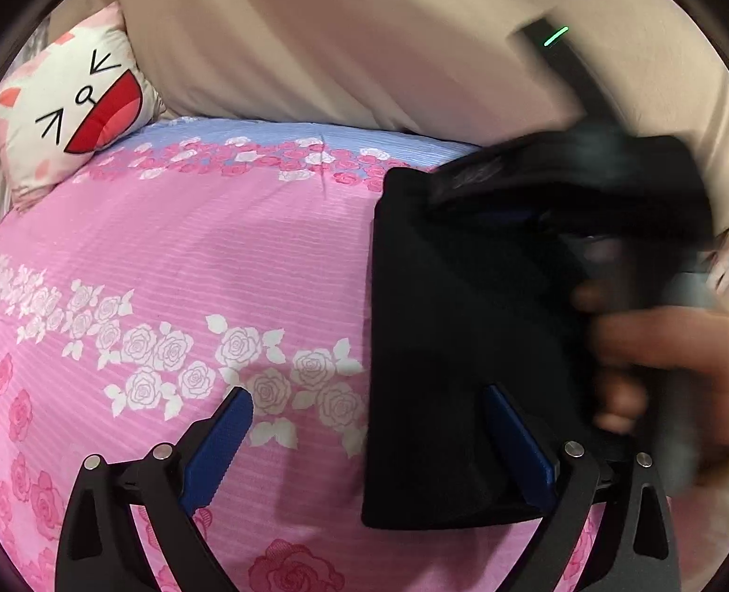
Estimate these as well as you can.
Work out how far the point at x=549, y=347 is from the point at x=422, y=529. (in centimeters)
The distance is about 11.5 cm.
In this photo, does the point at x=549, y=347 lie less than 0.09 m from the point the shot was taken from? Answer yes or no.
No
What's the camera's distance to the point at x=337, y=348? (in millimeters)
The depth is 148 mm.
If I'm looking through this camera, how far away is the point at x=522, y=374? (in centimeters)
Estimated at 12.6 cm.
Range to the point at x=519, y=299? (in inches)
The camera is 6.2 in from the point at x=519, y=299.
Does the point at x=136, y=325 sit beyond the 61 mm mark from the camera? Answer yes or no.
Yes
